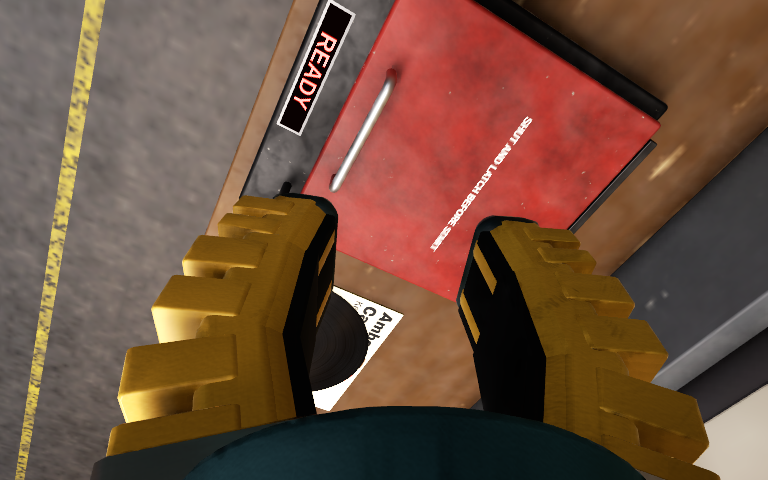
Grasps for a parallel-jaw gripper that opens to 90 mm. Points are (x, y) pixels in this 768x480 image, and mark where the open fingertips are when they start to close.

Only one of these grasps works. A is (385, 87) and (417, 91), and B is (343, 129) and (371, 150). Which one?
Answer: B

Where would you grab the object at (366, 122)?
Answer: [[348, 123], [375, 137]]

